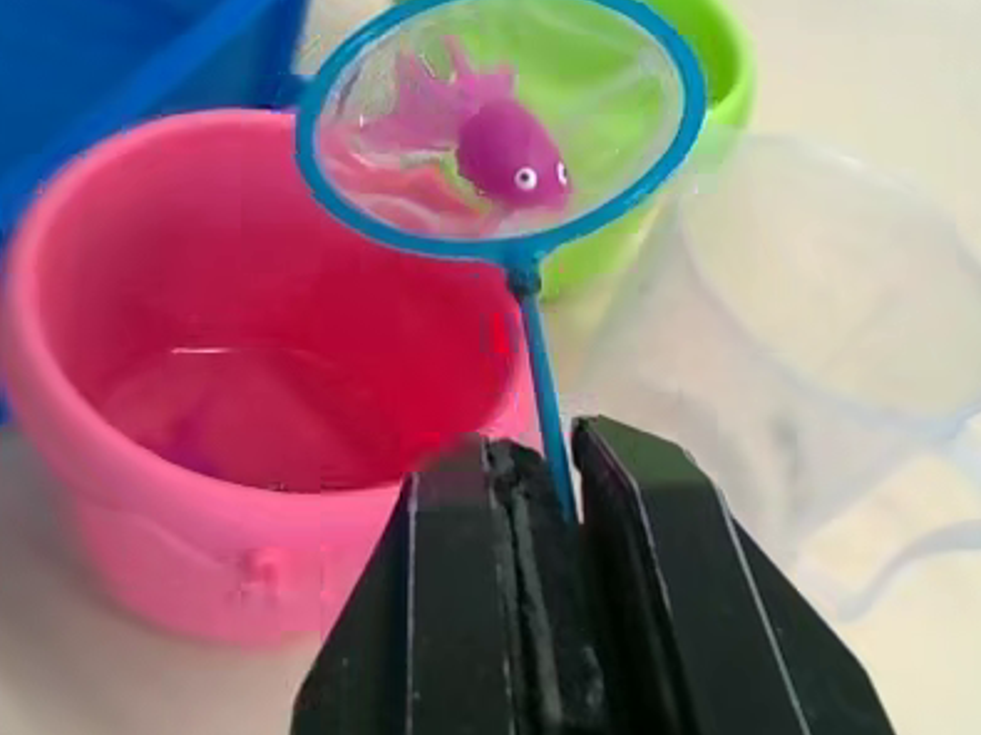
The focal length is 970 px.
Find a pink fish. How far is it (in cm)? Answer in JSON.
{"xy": [470, 117], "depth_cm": 18.5}
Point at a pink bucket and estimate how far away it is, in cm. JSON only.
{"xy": [234, 373], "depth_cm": 25.4}
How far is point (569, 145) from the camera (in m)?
0.180
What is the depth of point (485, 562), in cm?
6.7
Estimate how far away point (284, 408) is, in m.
0.254
